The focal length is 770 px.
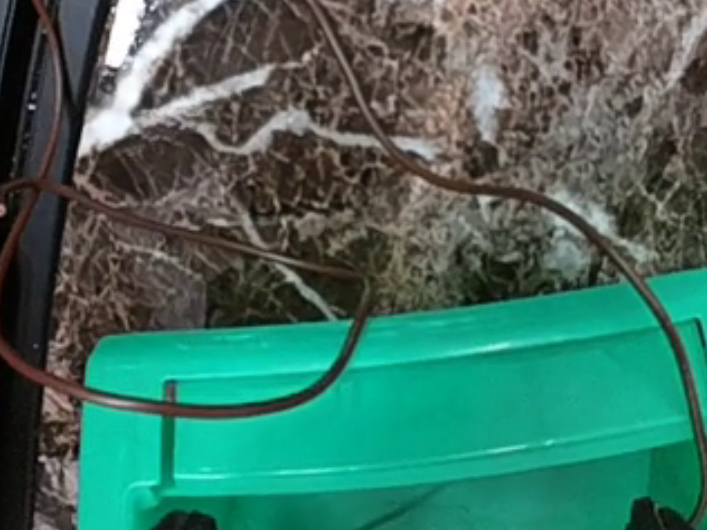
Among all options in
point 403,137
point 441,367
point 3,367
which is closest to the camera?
point 441,367

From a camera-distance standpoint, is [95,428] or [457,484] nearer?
[95,428]

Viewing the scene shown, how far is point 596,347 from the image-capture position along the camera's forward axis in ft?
0.392

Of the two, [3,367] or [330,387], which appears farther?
[3,367]

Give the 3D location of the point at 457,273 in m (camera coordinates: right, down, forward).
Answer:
(0.021, 0.002, 0.154)

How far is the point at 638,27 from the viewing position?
13.3 cm

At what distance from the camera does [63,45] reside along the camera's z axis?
0.135 meters

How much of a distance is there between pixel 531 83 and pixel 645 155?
0.028 metres

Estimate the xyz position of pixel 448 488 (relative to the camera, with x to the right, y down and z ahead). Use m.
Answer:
(0.022, 0.053, 0.175)

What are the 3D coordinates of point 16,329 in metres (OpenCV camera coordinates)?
(-0.075, 0.016, 0.161)

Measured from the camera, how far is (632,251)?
15.2cm

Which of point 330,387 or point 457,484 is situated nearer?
point 330,387

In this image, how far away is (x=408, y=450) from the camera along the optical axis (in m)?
0.119

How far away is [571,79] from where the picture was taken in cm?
13.7

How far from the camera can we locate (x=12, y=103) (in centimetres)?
14.3

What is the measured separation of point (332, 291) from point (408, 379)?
0.125 ft

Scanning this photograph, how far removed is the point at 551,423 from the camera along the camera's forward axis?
117 millimetres

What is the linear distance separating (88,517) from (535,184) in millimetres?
102

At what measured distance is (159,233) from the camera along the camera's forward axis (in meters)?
0.151

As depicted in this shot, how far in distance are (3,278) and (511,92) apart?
0.369 feet

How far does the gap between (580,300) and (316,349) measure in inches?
1.75

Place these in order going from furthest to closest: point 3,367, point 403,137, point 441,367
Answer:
point 3,367 → point 403,137 → point 441,367

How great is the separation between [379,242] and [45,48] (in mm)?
76
